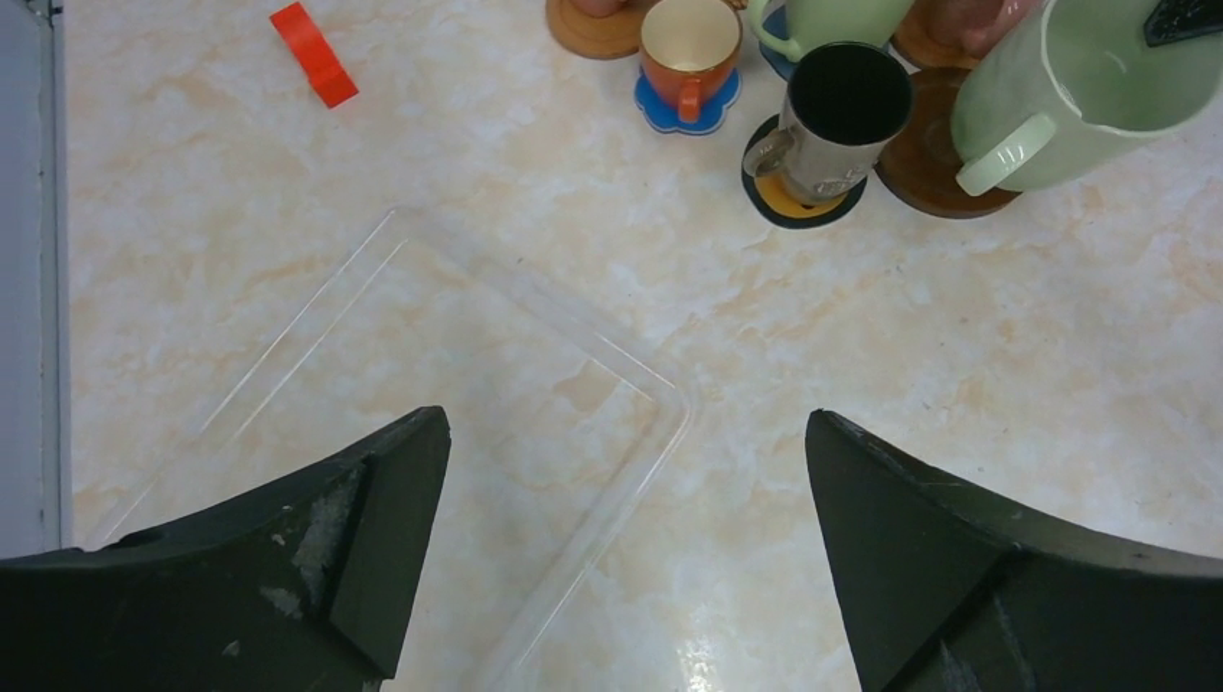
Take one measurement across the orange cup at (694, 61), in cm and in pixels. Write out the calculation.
Real span ≈ 5.7 cm
Edge pixels: (642, 61), (736, 61)
Span in pixels = 736 − 642 = 94 px
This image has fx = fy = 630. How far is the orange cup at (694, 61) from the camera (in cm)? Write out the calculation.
Distance from the camera = focal length × real span ÷ span in pixels = 630 × 5.7 ÷ 94 = 38.2 cm
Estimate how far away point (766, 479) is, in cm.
36.4
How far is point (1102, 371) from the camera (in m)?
0.371
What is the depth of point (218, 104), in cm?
45.6
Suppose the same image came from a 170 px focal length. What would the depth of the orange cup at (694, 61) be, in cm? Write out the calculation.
Distance from the camera = focal length × real span ÷ span in pixels = 170 × 5.7 ÷ 94 = 10.3 cm
